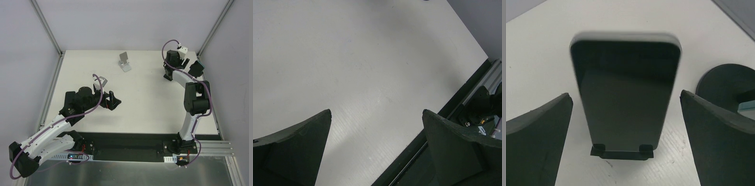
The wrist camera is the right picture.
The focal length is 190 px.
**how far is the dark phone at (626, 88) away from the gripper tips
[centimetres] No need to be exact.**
Roughly 2 cm

